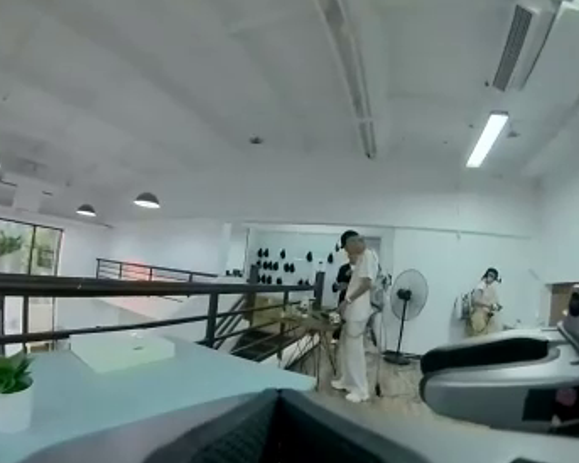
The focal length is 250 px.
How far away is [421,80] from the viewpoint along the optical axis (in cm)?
268.1

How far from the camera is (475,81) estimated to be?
244.5 cm

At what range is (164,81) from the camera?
124.85 inches

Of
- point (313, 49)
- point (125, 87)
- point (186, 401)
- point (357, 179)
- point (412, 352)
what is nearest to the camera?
point (186, 401)

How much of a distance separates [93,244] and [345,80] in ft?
26.28

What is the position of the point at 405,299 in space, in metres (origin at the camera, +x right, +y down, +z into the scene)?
(1.841, 1.036, 3.743)

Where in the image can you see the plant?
(4, 389)

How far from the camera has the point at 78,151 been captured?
4.59 metres

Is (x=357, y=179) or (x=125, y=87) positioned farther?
(x=357, y=179)

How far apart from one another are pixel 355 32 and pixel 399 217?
2881 mm

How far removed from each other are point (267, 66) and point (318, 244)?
4025 mm

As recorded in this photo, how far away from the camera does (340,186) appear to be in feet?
15.04

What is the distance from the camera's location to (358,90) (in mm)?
2946

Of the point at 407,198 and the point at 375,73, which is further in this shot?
the point at 407,198

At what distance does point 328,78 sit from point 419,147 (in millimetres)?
2015

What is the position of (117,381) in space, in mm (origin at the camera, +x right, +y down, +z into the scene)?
(-498, 423, 566)

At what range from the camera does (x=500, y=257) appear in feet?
11.52

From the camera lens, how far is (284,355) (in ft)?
9.78
